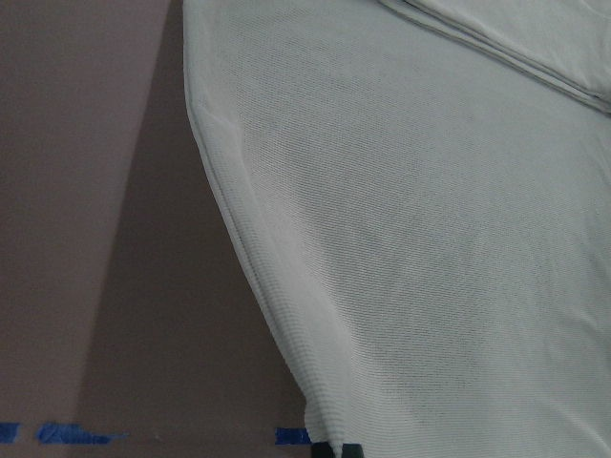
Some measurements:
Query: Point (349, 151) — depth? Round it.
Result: Estimated at 35cm.
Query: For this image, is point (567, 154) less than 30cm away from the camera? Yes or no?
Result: No.
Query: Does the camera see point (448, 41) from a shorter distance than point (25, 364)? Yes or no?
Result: No.
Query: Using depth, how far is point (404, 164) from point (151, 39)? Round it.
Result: 21cm or so.
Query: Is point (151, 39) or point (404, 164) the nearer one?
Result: That's point (151, 39).
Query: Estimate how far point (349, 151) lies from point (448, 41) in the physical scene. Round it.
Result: About 17cm.
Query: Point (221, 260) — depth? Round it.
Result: The depth is 29cm.
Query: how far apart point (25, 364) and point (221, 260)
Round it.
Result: roughly 12cm
